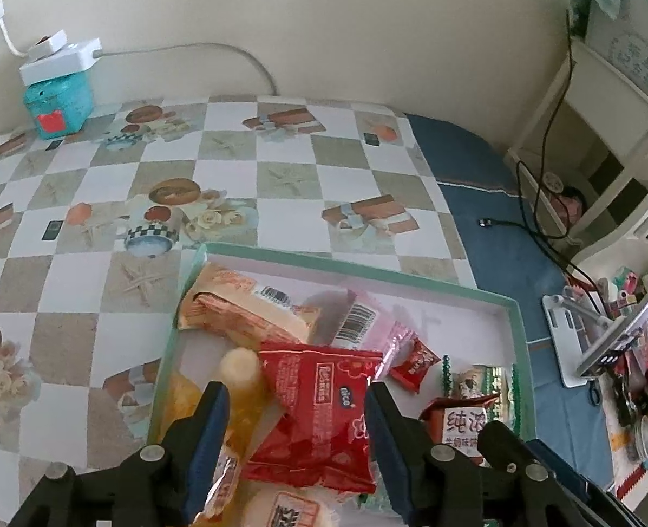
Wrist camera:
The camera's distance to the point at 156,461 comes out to 6.1 centimeters.
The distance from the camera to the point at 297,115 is 41.3 centimeters.
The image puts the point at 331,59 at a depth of 41.0 centimeters.
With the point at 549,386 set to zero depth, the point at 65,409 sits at -10.5 centimeters.
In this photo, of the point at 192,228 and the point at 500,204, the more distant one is the point at 500,204.
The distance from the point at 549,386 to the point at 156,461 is 36.1 centimeters.
